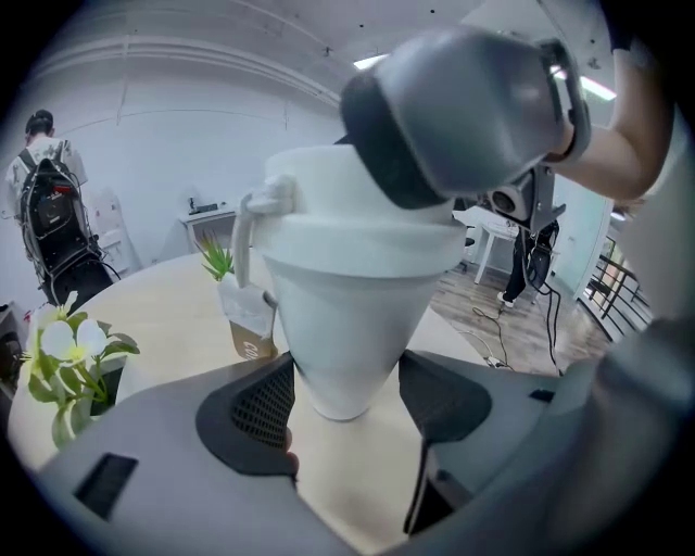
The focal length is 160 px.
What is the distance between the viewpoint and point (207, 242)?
222 mm

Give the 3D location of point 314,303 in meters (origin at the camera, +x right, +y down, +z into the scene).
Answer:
(-0.009, 0.008, 0.045)

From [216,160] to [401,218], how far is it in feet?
9.220

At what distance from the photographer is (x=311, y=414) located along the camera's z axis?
0.131m

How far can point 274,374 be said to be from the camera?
0.204 feet

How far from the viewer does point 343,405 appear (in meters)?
0.100

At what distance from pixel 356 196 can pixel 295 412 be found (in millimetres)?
188

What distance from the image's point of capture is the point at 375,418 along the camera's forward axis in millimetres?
131

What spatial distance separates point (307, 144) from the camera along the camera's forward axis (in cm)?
267.3

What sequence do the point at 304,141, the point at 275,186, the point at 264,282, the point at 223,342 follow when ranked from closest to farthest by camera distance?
the point at 275,186
the point at 223,342
the point at 264,282
the point at 304,141

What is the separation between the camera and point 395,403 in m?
0.144

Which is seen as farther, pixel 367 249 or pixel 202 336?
pixel 202 336

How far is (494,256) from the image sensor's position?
7.566ft

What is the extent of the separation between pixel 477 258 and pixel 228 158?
4278mm

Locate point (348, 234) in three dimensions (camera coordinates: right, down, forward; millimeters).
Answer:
(0, -8, 32)

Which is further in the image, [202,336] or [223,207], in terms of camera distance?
[223,207]

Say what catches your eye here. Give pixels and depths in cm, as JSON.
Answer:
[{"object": "white bottle", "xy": [348, 316], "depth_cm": 4.6}]

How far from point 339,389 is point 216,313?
0.270 metres
